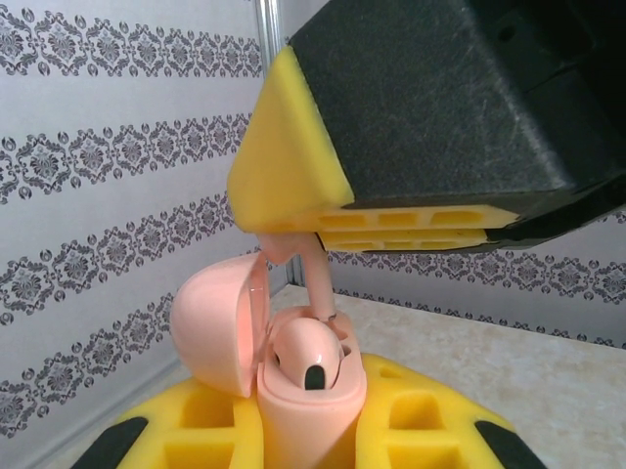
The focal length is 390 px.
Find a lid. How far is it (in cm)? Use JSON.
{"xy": [220, 308], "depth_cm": 6.5}
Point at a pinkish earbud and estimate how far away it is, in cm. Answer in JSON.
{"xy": [307, 347], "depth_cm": 6.8}
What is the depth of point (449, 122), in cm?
6.3
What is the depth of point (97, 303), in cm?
52.8
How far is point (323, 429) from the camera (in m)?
0.06
